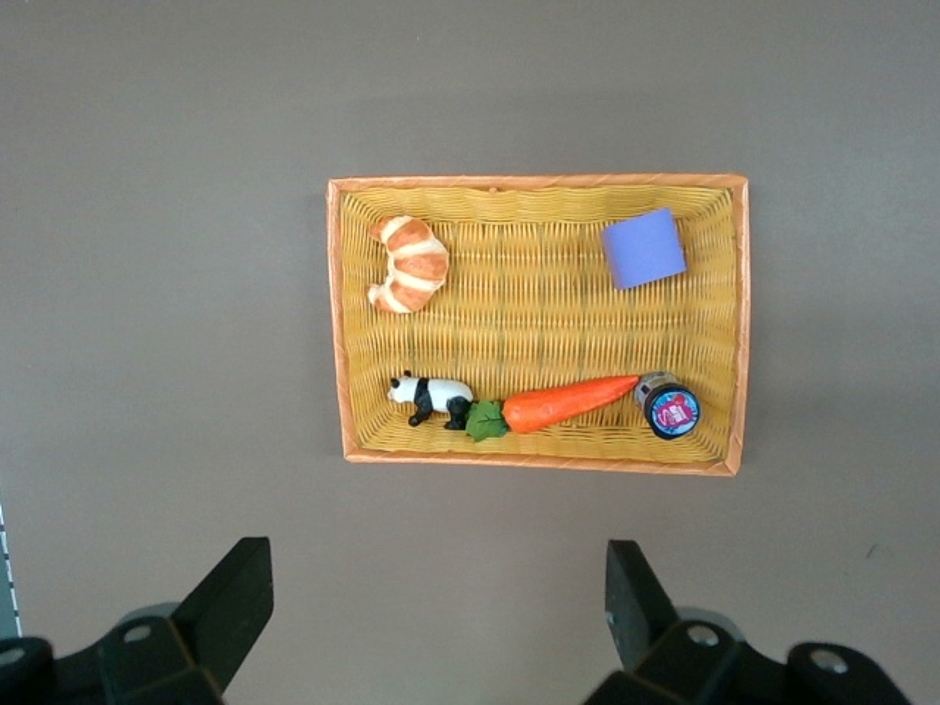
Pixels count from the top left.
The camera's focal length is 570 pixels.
how far is the orange-yellow tray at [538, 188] in front of gripper along the direction its pointing
Answer:
Around 39.1 centimetres forward.
Up or down, and how much, to bring the fingers in line with the orange-yellow tray in the wrist camera picture?
Answer:
The orange-yellow tray is 18.9 centimetres up.
Find the left/right offset of the orange-yellow tray relative to the tips of the gripper.
Answer:
7.0 centimetres to the right to line up with the orange-yellow tray.
